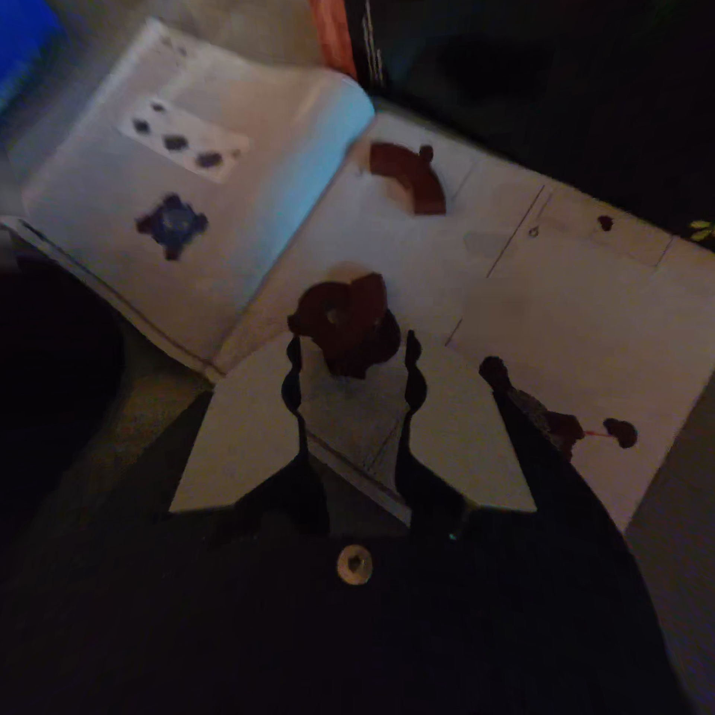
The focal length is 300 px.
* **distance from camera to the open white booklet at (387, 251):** 6.1 in
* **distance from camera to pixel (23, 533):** 6.5 in
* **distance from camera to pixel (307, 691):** 1.5 in
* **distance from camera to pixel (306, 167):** 6.4 in
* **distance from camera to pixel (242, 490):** 2.5 in
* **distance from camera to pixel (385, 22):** 5.3 in
